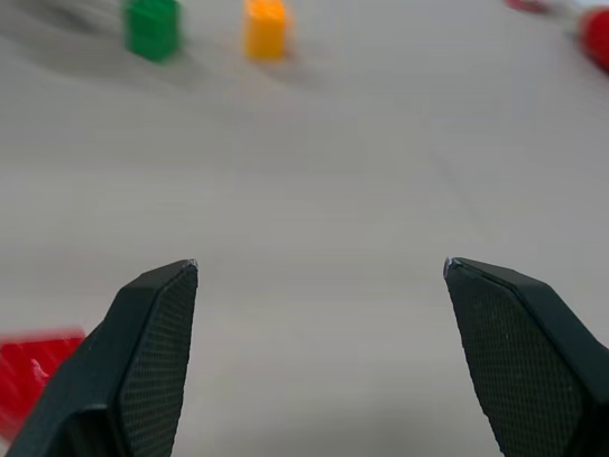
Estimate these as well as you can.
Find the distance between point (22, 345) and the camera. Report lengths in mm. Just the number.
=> 149
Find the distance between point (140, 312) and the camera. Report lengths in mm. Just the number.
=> 69
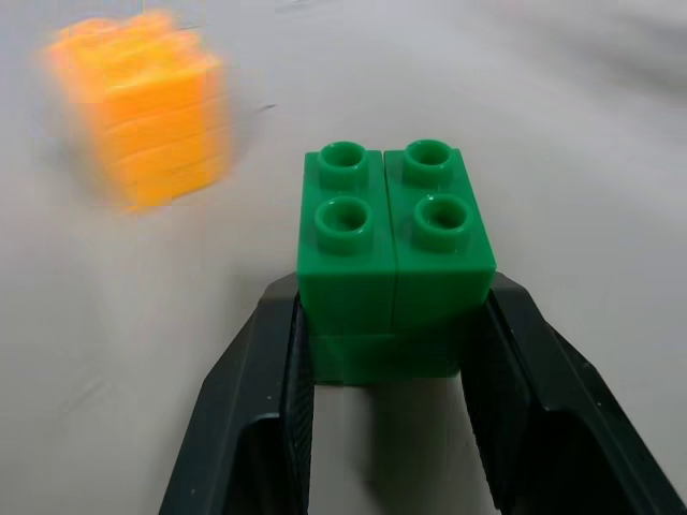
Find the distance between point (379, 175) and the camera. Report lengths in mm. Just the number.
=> 86
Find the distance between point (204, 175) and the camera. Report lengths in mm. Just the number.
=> 134
